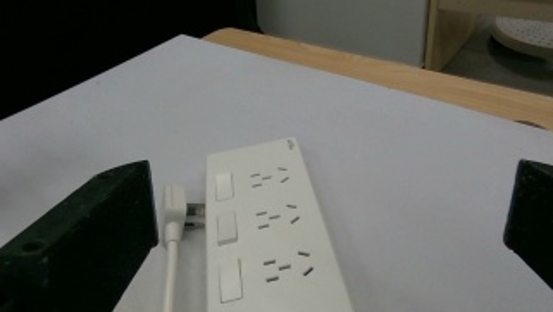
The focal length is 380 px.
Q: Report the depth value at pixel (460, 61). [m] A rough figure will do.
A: 1.60 m
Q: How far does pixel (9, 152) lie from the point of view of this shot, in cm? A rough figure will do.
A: 45 cm
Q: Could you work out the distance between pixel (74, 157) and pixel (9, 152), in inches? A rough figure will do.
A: 4 in
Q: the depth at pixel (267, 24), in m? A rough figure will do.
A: 1.78 m
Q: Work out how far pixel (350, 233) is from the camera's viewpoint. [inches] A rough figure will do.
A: 11 in
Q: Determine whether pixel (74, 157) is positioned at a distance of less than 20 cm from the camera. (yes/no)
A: no
